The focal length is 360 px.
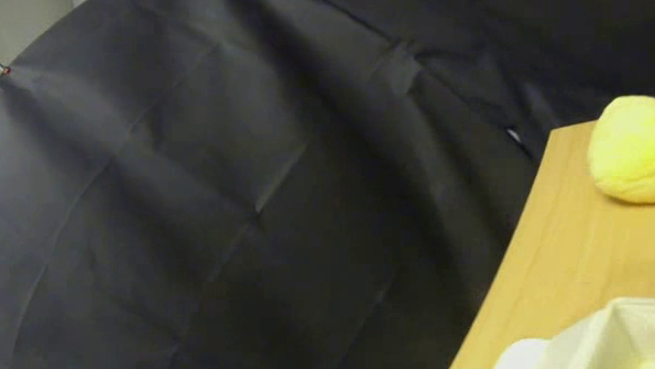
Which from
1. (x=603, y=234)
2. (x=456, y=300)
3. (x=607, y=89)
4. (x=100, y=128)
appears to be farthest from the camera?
(x=456, y=300)

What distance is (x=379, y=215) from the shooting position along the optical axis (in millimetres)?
867

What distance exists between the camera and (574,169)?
0.490m

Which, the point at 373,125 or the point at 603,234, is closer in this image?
the point at 603,234

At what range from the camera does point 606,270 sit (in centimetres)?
32.6

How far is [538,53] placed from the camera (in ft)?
2.112

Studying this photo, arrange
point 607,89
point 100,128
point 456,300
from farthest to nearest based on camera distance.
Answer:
1. point 456,300
2. point 100,128
3. point 607,89

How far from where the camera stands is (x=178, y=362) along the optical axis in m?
0.657

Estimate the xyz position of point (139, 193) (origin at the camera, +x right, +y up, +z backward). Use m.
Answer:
(-0.423, 0.002, -0.742)

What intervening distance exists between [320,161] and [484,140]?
0.416 meters

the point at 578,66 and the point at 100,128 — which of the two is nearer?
the point at 578,66

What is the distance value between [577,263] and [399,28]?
30.37 inches

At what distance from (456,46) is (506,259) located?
608 mm

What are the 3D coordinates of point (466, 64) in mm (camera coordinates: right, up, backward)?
(319, 358, -808)

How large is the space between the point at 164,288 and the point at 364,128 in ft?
2.090

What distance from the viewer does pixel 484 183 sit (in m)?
0.880

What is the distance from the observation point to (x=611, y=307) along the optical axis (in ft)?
0.543

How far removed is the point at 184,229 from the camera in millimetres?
748

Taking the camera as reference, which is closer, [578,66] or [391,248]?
[578,66]

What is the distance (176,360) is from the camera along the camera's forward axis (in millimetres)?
657

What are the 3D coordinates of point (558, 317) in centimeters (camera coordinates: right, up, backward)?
(27.7, -17.0, -34.0)

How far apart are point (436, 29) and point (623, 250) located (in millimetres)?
704

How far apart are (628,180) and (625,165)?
2.0cm
